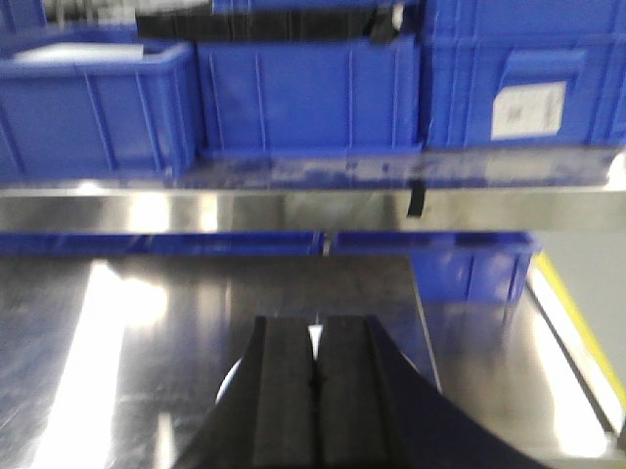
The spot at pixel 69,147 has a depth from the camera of 68 cm.
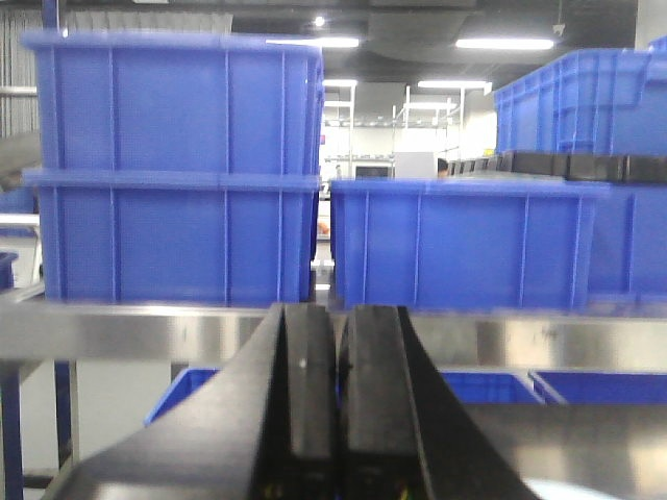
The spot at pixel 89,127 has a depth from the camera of 62 cm.
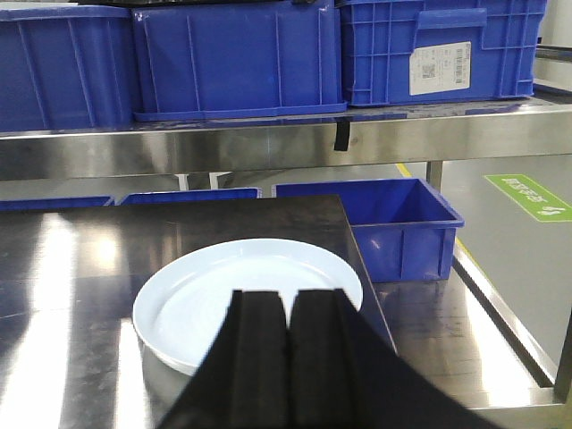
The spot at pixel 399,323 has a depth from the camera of 104 cm.
